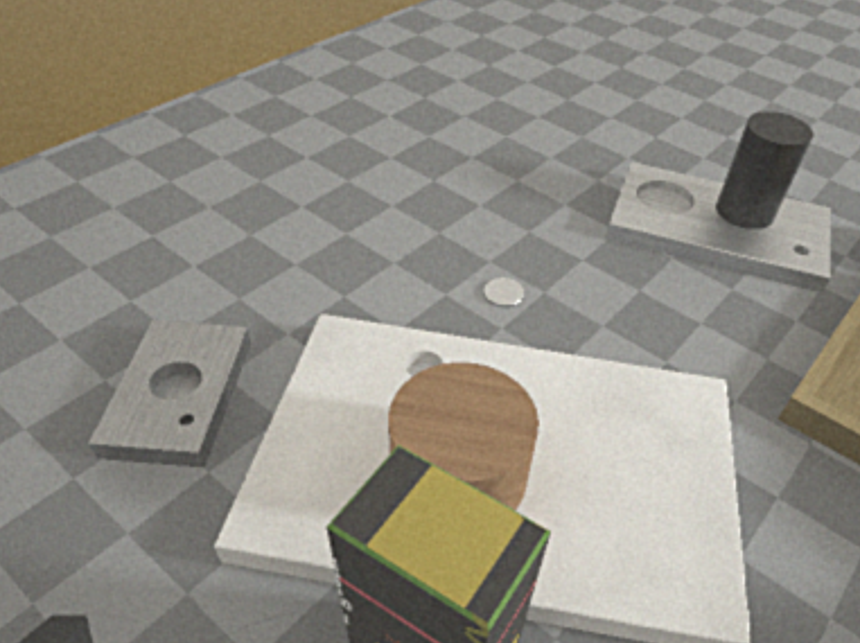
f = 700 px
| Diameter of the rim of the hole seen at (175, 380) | 20 mm |
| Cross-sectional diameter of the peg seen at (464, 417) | 49 mm |
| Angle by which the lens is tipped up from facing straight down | 46° |
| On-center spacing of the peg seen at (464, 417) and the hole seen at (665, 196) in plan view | 213 mm |
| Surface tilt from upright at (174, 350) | 89° |
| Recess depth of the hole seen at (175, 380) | 7 mm |
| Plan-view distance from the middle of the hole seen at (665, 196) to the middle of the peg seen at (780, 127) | 42 mm |
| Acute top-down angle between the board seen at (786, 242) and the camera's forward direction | 70° |
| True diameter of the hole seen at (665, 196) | 31 mm |
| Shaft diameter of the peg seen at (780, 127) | 31 mm |
